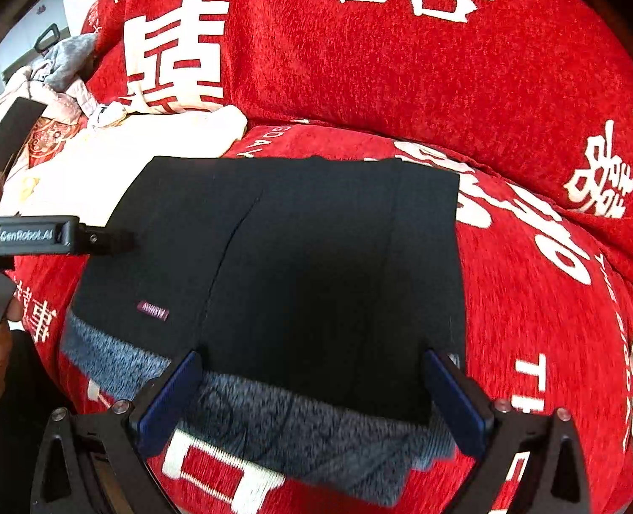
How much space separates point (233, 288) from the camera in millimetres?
121

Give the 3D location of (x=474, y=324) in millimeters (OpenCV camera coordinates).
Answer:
(124, 50, 172)

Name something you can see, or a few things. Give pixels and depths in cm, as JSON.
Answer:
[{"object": "black pants", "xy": [299, 258], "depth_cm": 12.9}]

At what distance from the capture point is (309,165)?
0.167 m

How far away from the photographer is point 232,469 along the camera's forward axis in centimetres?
11.9

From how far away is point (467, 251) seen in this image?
0.715ft

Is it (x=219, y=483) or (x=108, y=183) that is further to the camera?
(x=108, y=183)

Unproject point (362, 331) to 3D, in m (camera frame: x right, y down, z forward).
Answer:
(0.020, 0.032, 0.108)

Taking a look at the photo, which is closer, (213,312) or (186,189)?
(213,312)

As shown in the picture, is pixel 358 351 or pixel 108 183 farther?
pixel 108 183

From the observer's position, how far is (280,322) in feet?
0.367

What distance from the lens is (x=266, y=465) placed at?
8.4 cm

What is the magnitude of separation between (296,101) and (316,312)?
397 millimetres

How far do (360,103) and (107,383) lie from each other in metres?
0.434

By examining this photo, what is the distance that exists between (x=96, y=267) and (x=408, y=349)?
0.203 metres

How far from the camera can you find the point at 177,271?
130mm

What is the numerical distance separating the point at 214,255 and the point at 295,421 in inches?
3.66

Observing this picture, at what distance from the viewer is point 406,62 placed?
0.885ft
